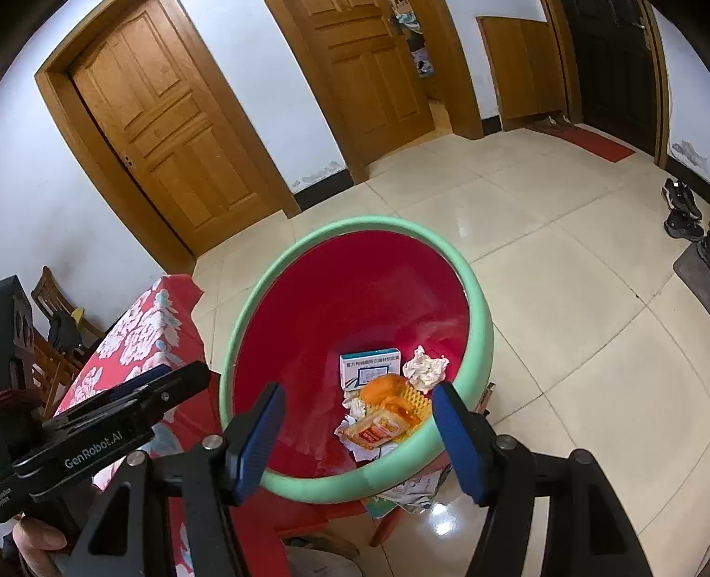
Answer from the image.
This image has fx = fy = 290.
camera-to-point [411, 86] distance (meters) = 1.68
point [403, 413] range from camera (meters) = 0.33
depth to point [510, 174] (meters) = 1.22
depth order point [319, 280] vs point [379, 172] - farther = point [379, 172]
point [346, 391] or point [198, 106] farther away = point [198, 106]
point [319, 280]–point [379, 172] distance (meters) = 1.54
